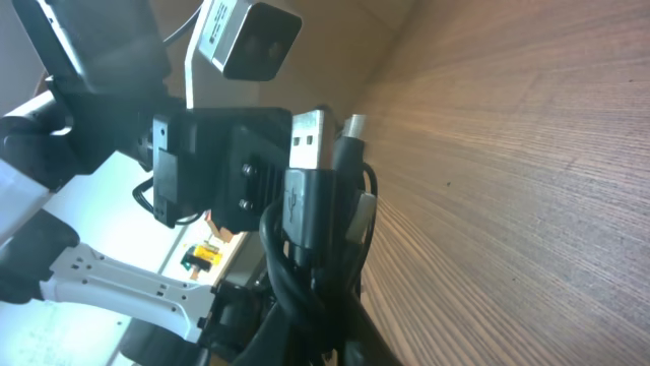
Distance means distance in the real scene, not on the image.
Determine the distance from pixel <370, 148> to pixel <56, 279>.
About 0.536 metres
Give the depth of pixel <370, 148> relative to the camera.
About 0.677 metres
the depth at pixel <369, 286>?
About 0.447 metres
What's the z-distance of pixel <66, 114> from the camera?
About 0.224 metres
